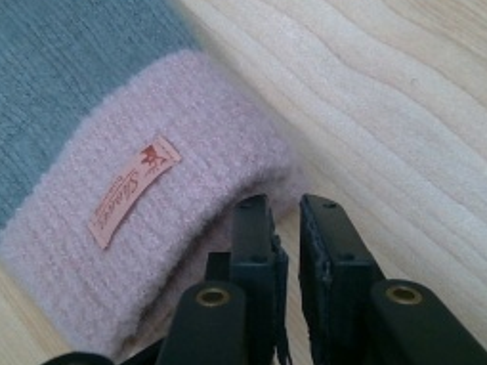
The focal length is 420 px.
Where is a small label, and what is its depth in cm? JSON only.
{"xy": [159, 157], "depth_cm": 10.5}
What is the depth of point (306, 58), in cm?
15.0
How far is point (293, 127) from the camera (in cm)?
14.6
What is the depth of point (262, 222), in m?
0.09
